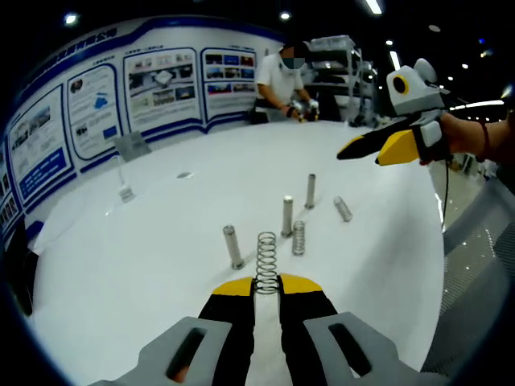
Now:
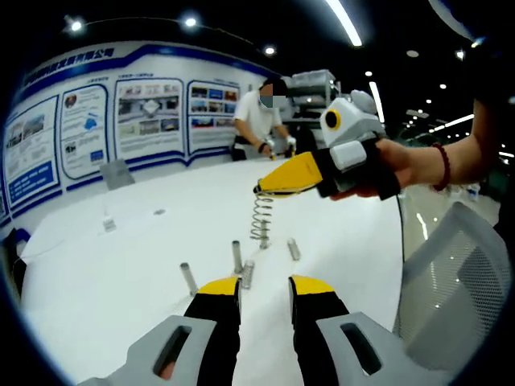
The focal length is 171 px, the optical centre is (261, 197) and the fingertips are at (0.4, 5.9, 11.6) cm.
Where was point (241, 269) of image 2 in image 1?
[289, 233]
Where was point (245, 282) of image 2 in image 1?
[297, 248]
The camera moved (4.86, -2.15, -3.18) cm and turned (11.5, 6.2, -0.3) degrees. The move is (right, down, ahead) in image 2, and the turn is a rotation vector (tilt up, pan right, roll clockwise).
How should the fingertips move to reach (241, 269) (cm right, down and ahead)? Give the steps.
In image 1: (289, 233)
Lens distortion: too large to triangulate
Estimated depth ≈ 25.1 cm
Right of the camera ≈ -3.2 cm
Down from the camera ≈ 11.5 cm
Offset = (right, down, depth) - fingertips = (-3.2, 11.5, 25.1) - (0.4, 5.9, 11.6) = (-3.6, 5.6, 13.5) cm
If I closed now, would that point be between the fingertips? no
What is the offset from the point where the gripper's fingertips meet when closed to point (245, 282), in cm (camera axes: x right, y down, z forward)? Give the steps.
In image 1: (297, 248)
Lens distortion: too large to triangulate
Estimated depth ≈ 22.6 cm
Right of the camera ≈ -2.3 cm
Down from the camera ≈ 12.5 cm
Offset = (right, down, depth) - fingertips = (-2.3, 12.5, 22.6) - (0.4, 5.9, 11.6) = (-2.7, 6.6, 11.0) cm
If I closed now, would that point be between the fingertips? no
